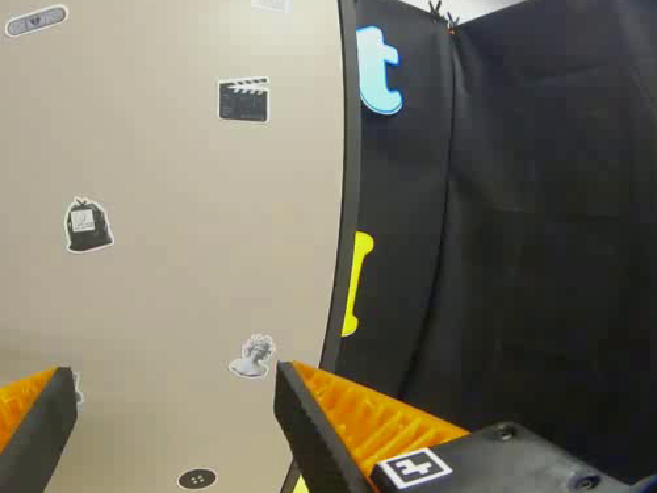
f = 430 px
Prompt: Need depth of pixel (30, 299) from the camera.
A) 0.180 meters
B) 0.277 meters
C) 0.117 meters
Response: B)

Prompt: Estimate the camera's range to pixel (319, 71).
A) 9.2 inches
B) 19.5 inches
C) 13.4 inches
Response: C)

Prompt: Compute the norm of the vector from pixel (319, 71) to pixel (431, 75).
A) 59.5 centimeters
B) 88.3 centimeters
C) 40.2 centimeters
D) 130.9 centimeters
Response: B)

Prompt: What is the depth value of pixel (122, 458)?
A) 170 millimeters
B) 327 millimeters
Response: B)

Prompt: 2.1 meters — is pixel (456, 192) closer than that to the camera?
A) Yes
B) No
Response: A)

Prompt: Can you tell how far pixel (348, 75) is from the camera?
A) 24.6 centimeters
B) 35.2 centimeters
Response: B)

